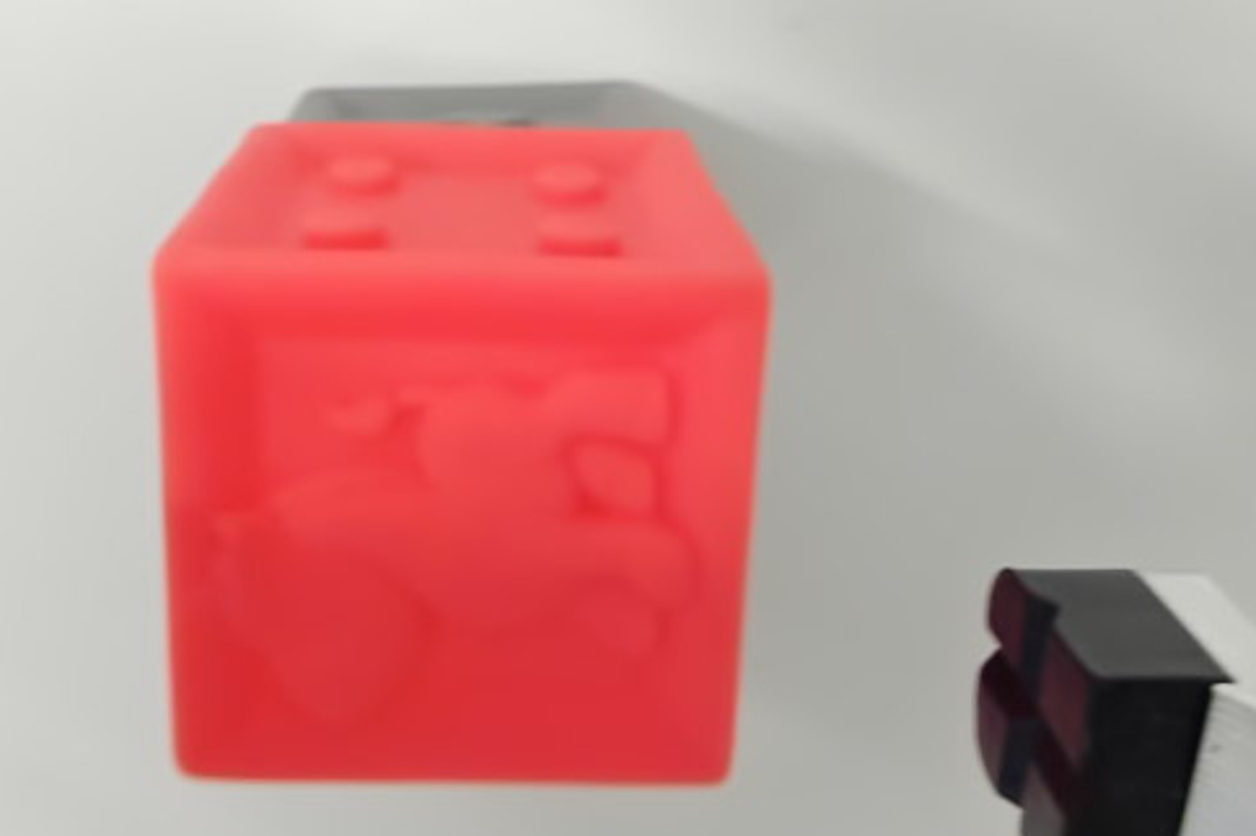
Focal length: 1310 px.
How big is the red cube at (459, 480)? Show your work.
Actual size ≈ 7.3 cm
Edges: (457, 777), (463, 127)
Size in pixels = √((463 - 457)² + (777 - 127)²) = 650 px
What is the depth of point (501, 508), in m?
0.12
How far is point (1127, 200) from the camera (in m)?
0.22
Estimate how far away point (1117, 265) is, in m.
0.22
